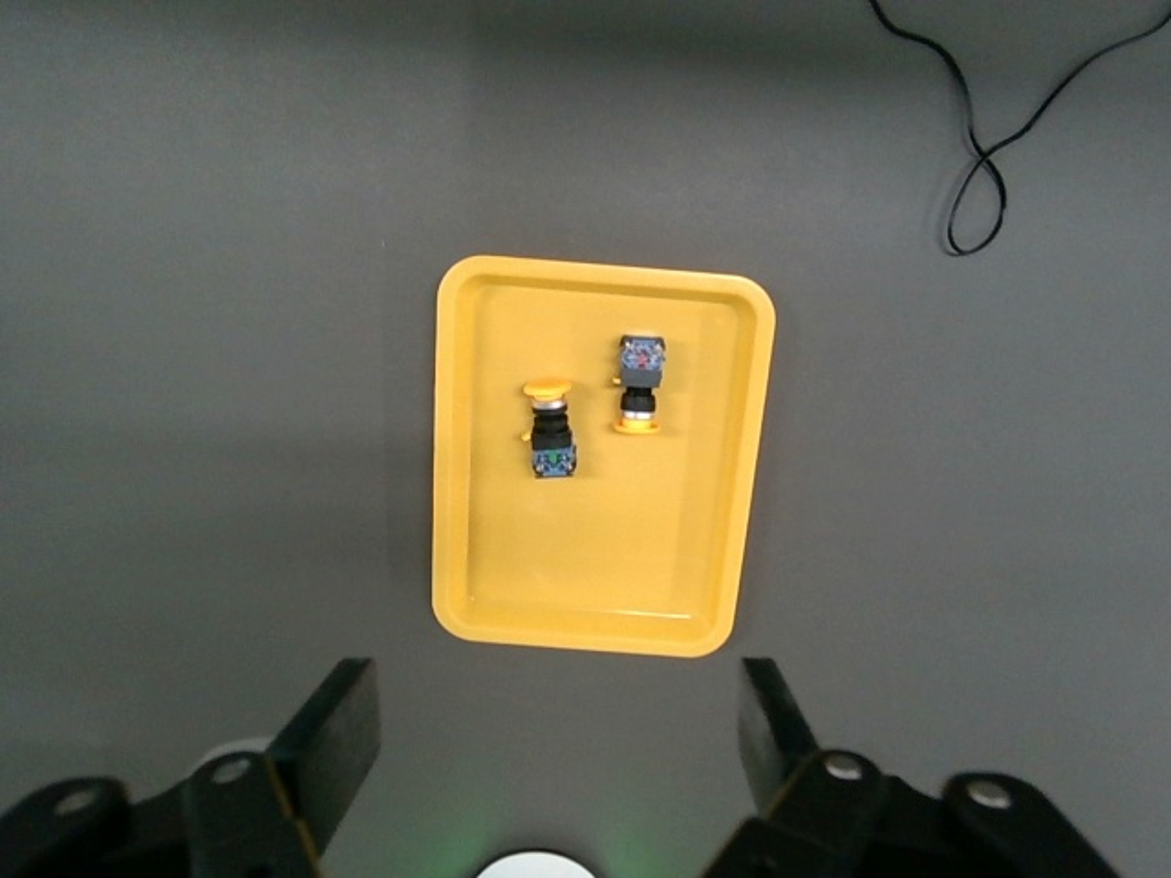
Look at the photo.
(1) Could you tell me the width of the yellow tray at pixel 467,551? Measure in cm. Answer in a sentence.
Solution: To fit around the yellow tray at pixel 467,551, the fingers should spread 26.7 cm.
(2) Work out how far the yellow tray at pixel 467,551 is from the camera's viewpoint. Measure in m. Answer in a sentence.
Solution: The estimated depth of the yellow tray at pixel 467,551 from the camera is 0.634 m.
